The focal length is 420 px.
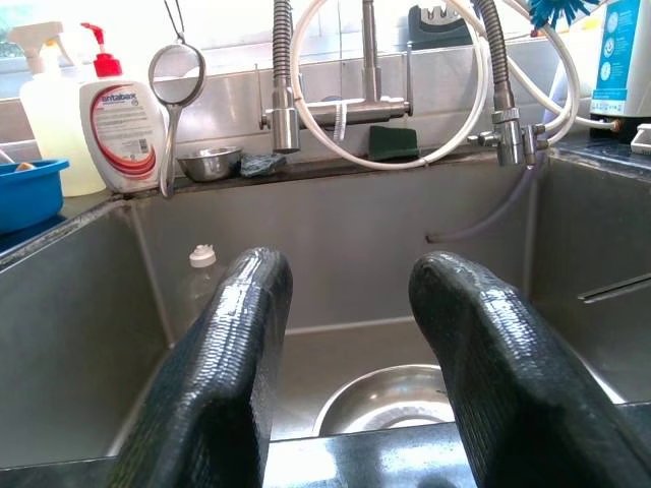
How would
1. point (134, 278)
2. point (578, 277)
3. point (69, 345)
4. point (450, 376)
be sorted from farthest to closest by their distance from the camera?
point (134, 278) > point (578, 277) > point (69, 345) > point (450, 376)

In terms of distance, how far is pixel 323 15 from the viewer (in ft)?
1.623

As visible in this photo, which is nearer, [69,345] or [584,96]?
[69,345]

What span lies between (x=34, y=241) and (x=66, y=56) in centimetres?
26.6

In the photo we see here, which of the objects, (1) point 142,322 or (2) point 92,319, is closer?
(2) point 92,319

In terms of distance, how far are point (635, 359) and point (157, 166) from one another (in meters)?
0.549

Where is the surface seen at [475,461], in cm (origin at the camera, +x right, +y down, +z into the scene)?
(2.5, 3.8, 7.0)

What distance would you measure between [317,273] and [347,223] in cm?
7.9

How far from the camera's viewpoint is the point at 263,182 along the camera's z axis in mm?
501

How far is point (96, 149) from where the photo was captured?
48.8cm

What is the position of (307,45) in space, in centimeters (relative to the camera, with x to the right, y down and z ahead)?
(-2.6, -24.7, 51.7)

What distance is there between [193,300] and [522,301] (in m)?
0.446

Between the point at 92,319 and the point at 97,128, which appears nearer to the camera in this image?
the point at 92,319

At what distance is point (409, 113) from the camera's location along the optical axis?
0.504 meters

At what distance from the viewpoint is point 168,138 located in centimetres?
50.8

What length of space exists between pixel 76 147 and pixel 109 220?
0.381ft

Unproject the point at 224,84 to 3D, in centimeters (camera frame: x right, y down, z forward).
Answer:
(-13.4, -20.1, 52.6)

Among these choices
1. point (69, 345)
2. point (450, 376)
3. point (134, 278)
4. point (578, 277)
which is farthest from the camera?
point (134, 278)

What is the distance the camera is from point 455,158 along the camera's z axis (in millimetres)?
506

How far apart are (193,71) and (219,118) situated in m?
0.063

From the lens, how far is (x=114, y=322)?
442 mm

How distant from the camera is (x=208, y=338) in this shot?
61 millimetres

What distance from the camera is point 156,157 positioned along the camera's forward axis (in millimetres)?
501
